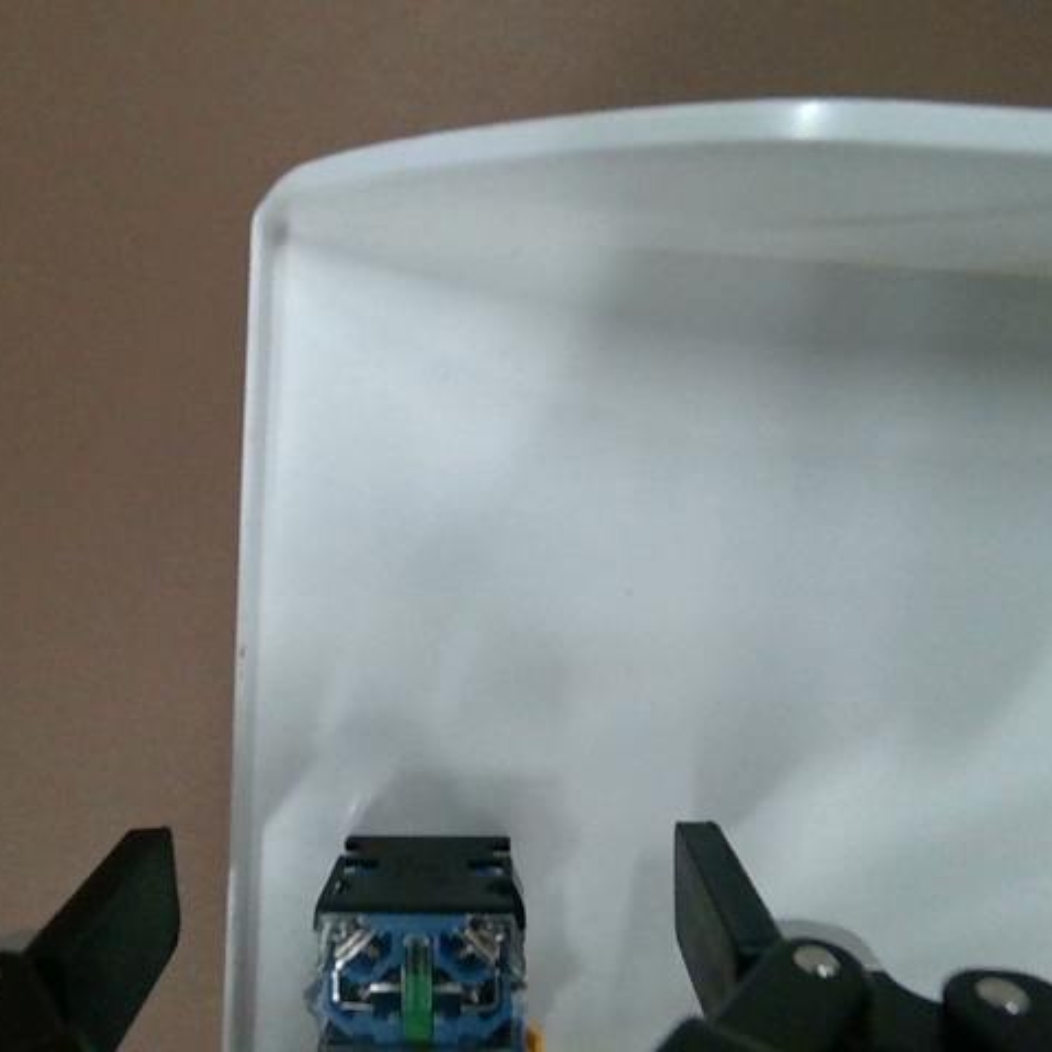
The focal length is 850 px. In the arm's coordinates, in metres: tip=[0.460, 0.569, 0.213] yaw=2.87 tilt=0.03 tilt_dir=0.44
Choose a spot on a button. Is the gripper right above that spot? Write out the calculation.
Button: pixel (417, 947)
Spot straight below the gripper: (438, 750)
Error right in the image: about -0.002 m
Error up in the image: about -0.026 m
Image right, in the arm's axes = (cos(yaw), sin(yaw)) = (cos(2.87), sin(2.87)) = (-0.963, 0.268)
Image up, in the arm's axes = (-sin(yaw), cos(yaw)) = (-0.268, -0.963)
Move = error right * image right + error up * image up = -0.002 * (-0.963, 0.268) + (-0.026) * (-0.268, -0.963) = (0.009, 0.025) m
Goal = tip + move = (0.460, 0.569) + (0.009, 0.025) = (0.469, 0.594) m
Distance to move = sqrt(0.009^2 + 0.025^2) = 0.027 m
Lined up (within 0.02 m)? 0.027 >= 0.02, so no
